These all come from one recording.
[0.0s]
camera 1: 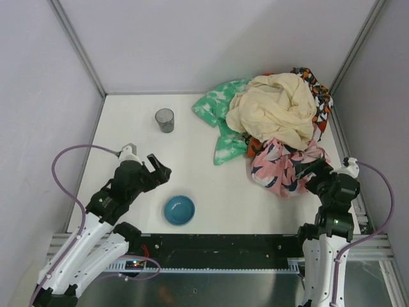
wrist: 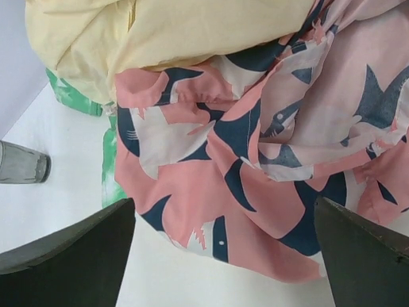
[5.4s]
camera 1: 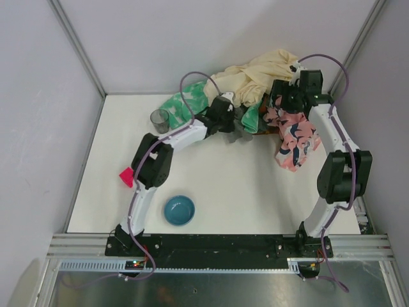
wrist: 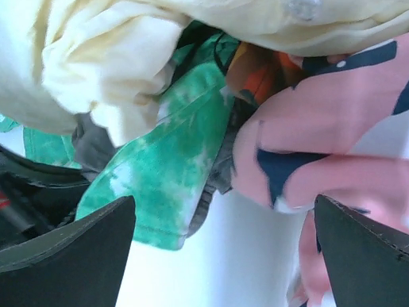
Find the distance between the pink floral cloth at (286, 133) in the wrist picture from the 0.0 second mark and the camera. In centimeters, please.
24.4 centimetres.

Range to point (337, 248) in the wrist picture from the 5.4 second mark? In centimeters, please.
That's 11.6 centimetres.

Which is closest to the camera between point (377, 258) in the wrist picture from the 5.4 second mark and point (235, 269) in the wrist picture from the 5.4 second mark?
Point (377, 258) in the wrist picture from the 5.4 second mark sits closer.

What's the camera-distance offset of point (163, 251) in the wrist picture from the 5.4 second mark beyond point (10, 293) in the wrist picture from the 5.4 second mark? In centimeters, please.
Around 31.8 centimetres deeper.

